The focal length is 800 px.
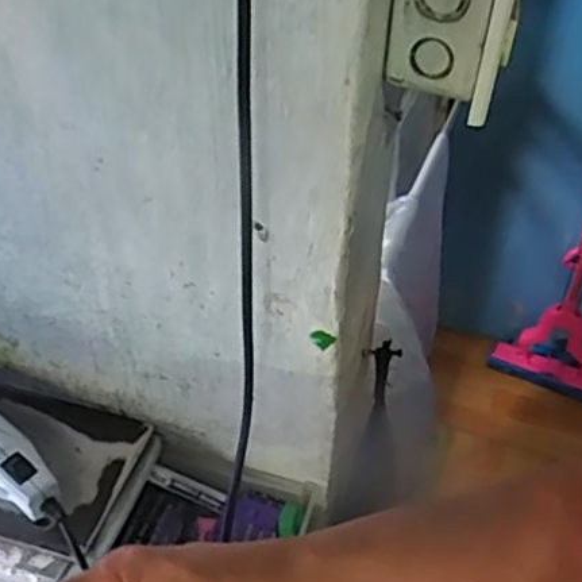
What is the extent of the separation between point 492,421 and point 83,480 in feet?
4.491

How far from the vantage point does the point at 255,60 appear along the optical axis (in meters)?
0.394

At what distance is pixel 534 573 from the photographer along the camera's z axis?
0.354 m

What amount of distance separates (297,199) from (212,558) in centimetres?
19.4

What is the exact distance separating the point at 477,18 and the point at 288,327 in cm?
21.6

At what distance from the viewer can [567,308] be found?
5.863 ft

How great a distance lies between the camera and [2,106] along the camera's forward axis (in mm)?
463

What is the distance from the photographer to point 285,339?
518 mm

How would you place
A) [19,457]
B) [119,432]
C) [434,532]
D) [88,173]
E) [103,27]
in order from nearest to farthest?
[434,532]
[103,27]
[88,173]
[19,457]
[119,432]

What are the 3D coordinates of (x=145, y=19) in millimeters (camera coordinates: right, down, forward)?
(-67, -125, 397)

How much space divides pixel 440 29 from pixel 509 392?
1603mm

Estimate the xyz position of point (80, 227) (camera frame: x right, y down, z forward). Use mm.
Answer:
(-127, -37, 508)

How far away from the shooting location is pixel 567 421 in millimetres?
1825

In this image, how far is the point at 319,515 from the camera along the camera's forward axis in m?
0.652

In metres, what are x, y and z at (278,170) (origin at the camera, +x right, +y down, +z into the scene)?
(-0.005, -0.062, 0.431)

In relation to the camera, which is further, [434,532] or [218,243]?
[218,243]

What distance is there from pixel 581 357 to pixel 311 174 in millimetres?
1608

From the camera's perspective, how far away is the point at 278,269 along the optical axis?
18.74 inches

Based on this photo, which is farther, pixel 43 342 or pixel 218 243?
pixel 43 342

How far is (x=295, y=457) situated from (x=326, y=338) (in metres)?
0.146

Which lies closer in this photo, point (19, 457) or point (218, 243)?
point (218, 243)

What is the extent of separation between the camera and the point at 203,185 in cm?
45.2

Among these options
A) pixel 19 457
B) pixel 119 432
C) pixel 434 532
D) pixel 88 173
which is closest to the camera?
pixel 434 532
